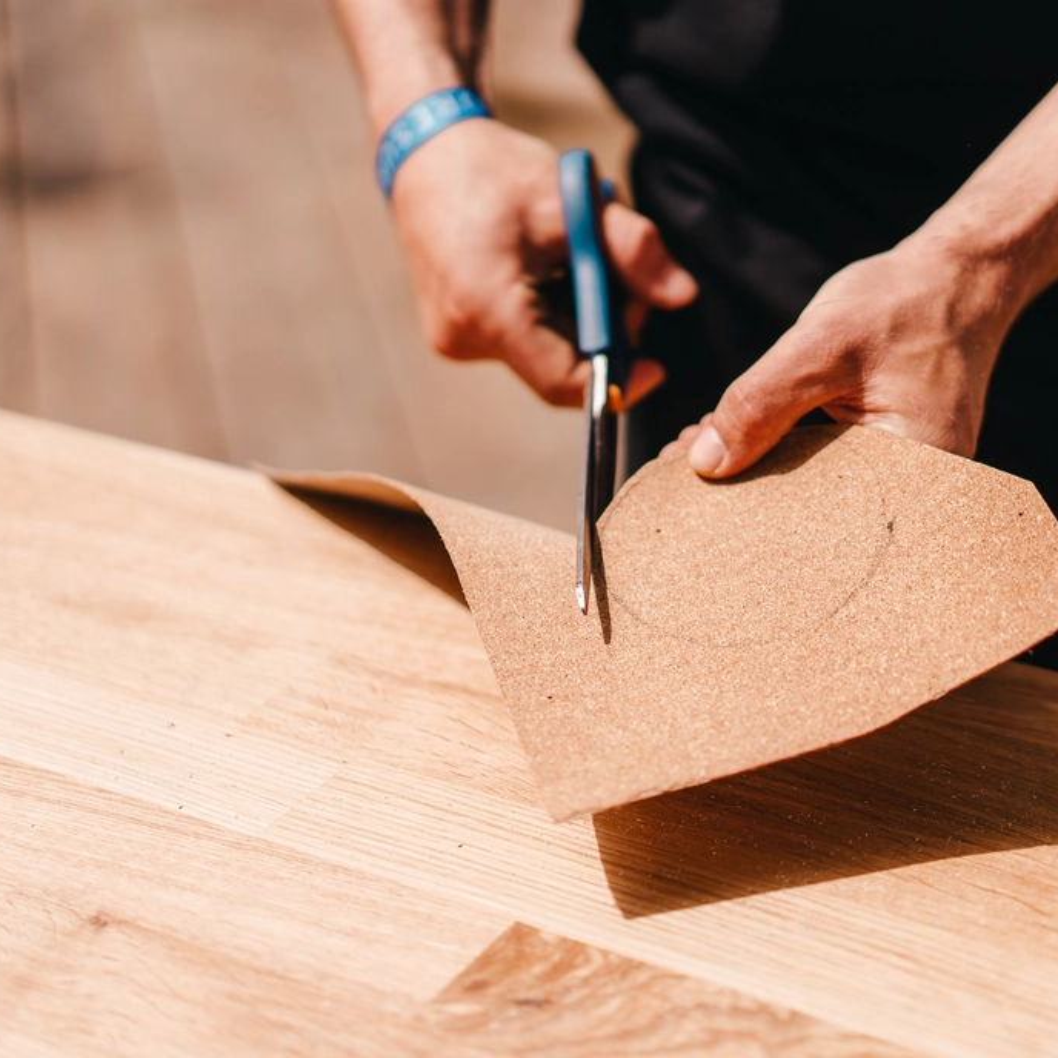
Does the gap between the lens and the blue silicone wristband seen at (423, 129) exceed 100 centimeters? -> No.
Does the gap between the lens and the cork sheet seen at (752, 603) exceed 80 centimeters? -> No.
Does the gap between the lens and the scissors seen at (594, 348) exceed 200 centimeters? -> No.
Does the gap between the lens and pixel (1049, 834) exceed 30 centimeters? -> Yes.
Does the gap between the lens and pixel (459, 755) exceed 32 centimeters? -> Yes.
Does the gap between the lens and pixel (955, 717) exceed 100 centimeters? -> No.
